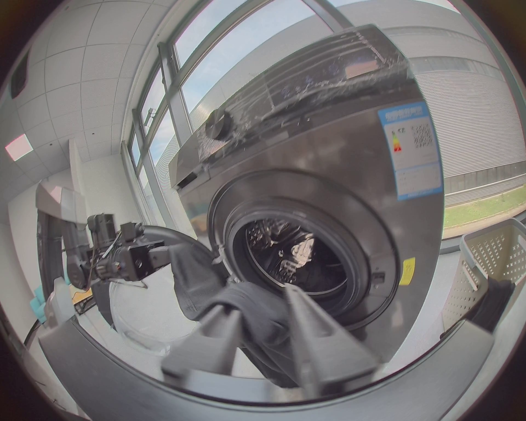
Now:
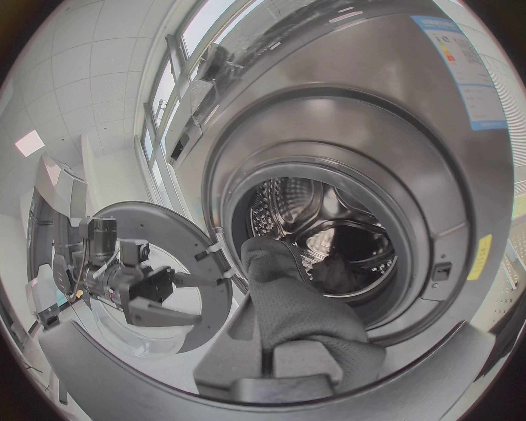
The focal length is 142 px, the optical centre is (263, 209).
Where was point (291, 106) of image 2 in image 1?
[278, 177]
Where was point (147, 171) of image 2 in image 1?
[134, 177]
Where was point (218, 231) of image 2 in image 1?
[219, 247]
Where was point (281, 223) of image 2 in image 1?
[269, 234]
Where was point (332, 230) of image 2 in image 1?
[312, 240]
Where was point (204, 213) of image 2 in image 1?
[208, 233]
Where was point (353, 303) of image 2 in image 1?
[326, 298]
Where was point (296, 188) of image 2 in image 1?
hidden
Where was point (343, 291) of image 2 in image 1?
[320, 289]
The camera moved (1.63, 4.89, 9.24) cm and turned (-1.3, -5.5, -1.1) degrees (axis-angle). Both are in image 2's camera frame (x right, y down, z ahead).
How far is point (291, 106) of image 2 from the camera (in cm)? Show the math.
Match in image 1: (278, 177)
Lens distortion: too large to triangulate
Depth ≈ 12.2 cm
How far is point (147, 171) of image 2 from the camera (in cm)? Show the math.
Match in image 1: (134, 177)
Lens distortion: too large to triangulate
Depth ≈ 283.2 cm
